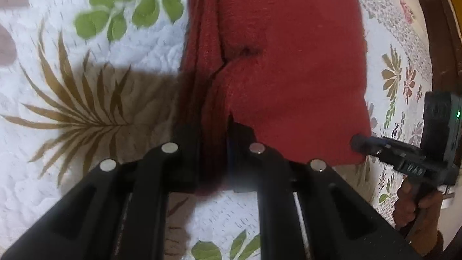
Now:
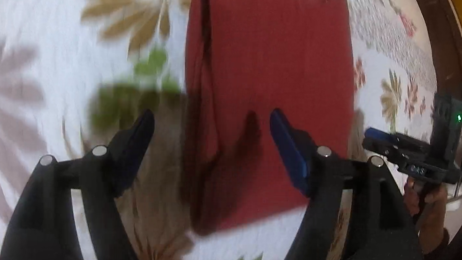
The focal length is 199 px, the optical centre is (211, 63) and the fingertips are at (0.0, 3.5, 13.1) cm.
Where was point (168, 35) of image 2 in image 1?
out of view
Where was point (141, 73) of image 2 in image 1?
out of view
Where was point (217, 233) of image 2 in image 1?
[217, 195]
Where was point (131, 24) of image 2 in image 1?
out of view
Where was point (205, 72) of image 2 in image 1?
out of view
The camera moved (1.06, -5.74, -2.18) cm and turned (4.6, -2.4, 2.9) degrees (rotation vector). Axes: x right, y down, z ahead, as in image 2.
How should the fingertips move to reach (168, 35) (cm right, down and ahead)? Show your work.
Match in image 1: out of view, so can't triangulate
Estimated depth ~ 18.7 cm
Right of the camera ~ -4.2 cm
Down from the camera ~ -2.7 cm
Offset = (right, down, depth) - fingertips = (-4.2, -2.7, 18.7) - (0.0, 3.5, 13.1) = (-4.2, -6.2, 5.6) cm
Would the fingertips close on that exact spot? no
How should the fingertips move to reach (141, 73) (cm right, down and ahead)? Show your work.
Match in image 1: out of view, so can't triangulate
Estimated depth ~ 16.9 cm
Right of the camera ~ -6.2 cm
Down from the camera ~ 0.9 cm
Offset = (right, down, depth) - fingertips = (-6.2, 0.9, 16.9) - (0.0, 3.5, 13.1) = (-6.2, -2.6, 3.8) cm
Would the fingertips close on that exact spot? no
